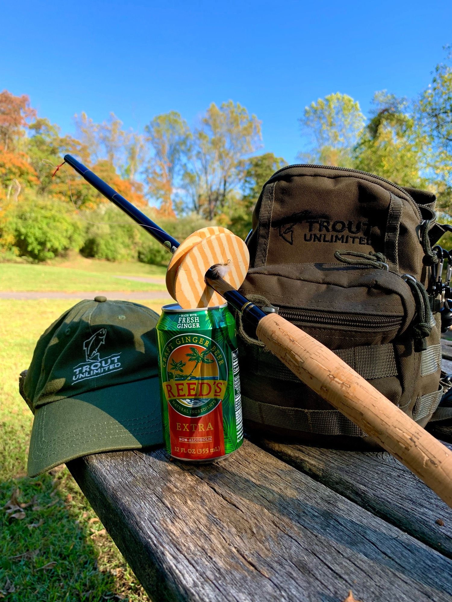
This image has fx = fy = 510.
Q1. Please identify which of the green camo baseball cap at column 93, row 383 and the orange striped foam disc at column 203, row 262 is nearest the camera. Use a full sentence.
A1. Out of the green camo baseball cap at column 93, row 383 and the orange striped foam disc at column 203, row 262, closest to the camera is the orange striped foam disc.

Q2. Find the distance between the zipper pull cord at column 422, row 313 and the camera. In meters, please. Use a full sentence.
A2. The distance between the lens and the zipper pull cord at column 422, row 313 is 0.404 meters.

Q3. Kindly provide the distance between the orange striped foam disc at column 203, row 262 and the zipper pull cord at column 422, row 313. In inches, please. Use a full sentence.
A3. Measured point to point, the orange striped foam disc at column 203, row 262 and the zipper pull cord at column 422, row 313 are 7.0 inches apart.

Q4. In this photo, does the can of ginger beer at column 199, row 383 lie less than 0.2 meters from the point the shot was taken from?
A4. No.

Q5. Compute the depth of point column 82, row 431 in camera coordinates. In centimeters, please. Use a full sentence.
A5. Looking through the camera, point column 82, row 431 is about 44.8 centimeters away.

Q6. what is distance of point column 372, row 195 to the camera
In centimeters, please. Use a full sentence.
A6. The camera sees point column 372, row 195 at a depth of 46.7 centimeters.

